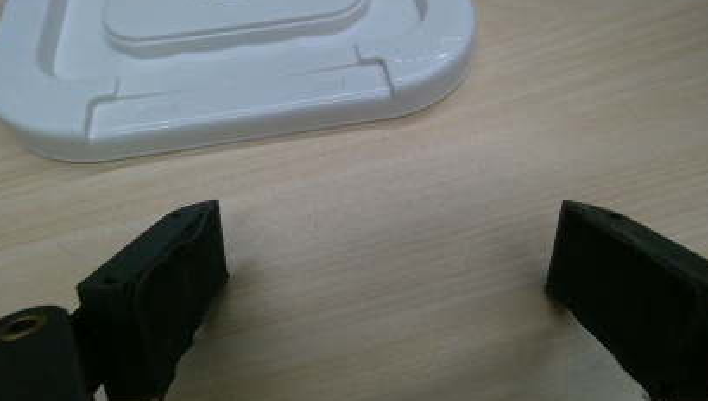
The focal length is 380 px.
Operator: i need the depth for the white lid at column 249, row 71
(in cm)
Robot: around 12.8 cm
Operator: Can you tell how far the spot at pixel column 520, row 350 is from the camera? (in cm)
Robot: around 9.4 cm
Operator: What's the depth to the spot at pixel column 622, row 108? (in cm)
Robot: around 12.9 cm
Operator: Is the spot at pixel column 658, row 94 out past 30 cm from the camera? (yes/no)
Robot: no
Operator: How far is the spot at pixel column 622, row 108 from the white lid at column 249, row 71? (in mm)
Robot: around 130 mm
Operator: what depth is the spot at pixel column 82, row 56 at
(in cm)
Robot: around 13.6 cm
